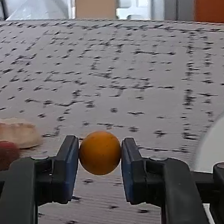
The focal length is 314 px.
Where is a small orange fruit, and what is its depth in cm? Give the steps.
Pixel: (100, 153)
Edges: (100, 130), (100, 175)
Size in the image = 175 - 130 = 45 px
True size ≈ 1.9 cm
Distance = focal length * true size / size in the image = 314 * 1.9 / 45 = 13.3 cm
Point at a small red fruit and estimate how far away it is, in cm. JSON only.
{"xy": [4, 154], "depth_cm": 22.7}
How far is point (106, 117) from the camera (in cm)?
28.0
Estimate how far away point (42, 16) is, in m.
1.643
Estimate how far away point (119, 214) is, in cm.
19.2
